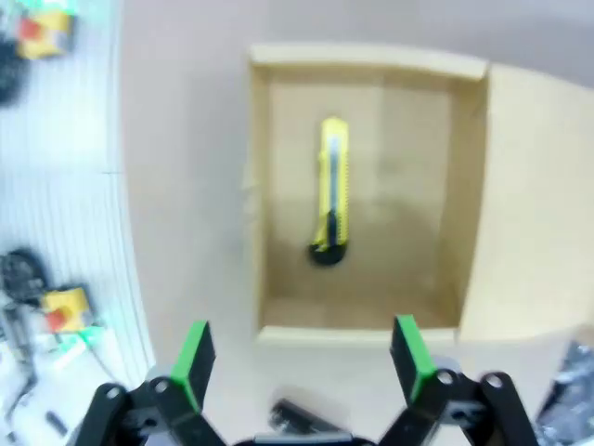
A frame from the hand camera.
depth of pixel (534, 341) (cm): 35.8
dist pixel (534, 341) to pixel (149, 279) (cm): 50.8
pixel (362, 415)-pixel (454, 96) closer to camera: pixel (454, 96)
extra camera distance pixel (149, 279) compared to pixel (436, 415) (cm): 30.4
pixel (527, 153) distance to camera (cm): 22.1
pixel (489, 413) distance from viewpoint (cm): 7.5
